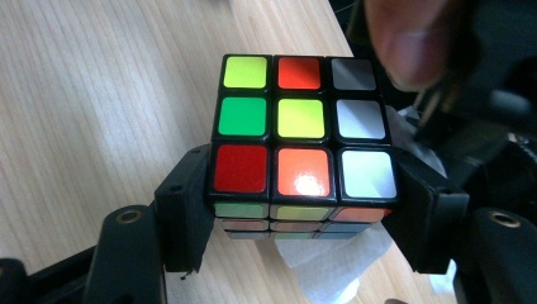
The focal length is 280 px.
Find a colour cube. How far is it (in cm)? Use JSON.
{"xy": [303, 136], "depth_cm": 7.6}
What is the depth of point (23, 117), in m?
0.12
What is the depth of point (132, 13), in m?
0.17
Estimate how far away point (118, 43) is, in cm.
15.9
